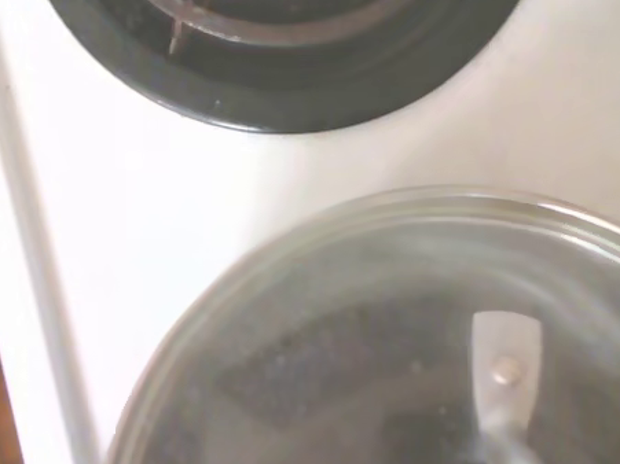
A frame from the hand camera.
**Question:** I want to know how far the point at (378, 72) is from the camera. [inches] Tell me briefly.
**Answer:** The depth is 11.5 in.

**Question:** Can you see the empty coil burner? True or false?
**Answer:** True.

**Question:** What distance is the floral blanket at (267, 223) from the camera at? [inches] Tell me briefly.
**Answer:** I don't see the floral blanket anywhere in the frame.

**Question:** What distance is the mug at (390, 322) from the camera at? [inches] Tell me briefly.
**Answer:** This image doesn't seem to have a mug in it.

